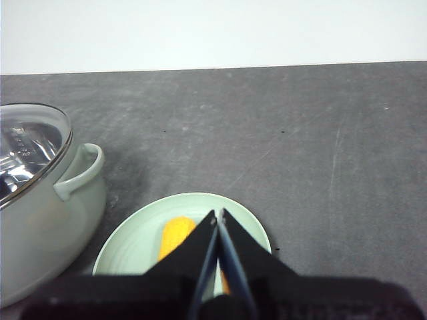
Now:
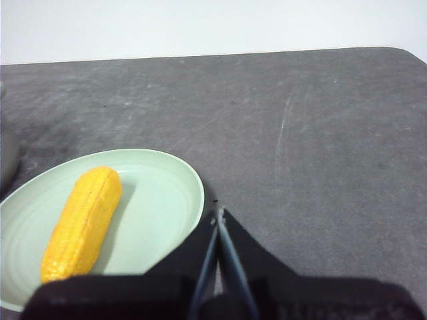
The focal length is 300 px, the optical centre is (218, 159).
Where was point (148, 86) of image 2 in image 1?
[201, 107]
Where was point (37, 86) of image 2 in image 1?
[98, 103]
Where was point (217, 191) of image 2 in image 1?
[278, 239]
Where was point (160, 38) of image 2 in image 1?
[208, 50]
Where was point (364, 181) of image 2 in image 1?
[413, 236]
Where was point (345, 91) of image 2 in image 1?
[395, 122]
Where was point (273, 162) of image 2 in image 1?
[327, 208]
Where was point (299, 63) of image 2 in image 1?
[347, 80]
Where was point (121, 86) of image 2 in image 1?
[175, 106]
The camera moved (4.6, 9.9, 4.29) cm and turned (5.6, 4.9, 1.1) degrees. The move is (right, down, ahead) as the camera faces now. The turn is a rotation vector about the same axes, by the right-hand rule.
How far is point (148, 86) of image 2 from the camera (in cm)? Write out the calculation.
In image 1: (201, 107)
Lens distortion: small
Corrected for the turn = (201, 107) rotated by (-5.6, -4.9, -1.1) degrees = (175, 137)
Shift in y = 137 - 86 = 51 px
Pixels from centre = 137 - 159 = -22 px
Depth = (focal length × move down - pixels from centre × move ahead) / shift = (300 × 9.9 - (-22) × 4.29) / 51 = (2970 - (-94.38)) / 51 = 3064.38 / 51 = 60.1 cm
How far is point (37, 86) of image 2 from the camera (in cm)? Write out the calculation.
In image 1: (98, 103)
Lens distortion: small
Corrected for the turn = (98, 103) rotated by (-5.6, -4.9, -1.1) degrees = (68, 134)
Shift in y = 134 - 86 = 48 px
Pixels from centre = 134 - 159 = -25 px
Depth = (focal length × move down - pixels from centre × move ahead) / shift = (300 × 9.9 - (-25) × 4.29) / 48 = (2970 - (-107.25)) / 48 = 3077.25 / 48 = 64.1 cm
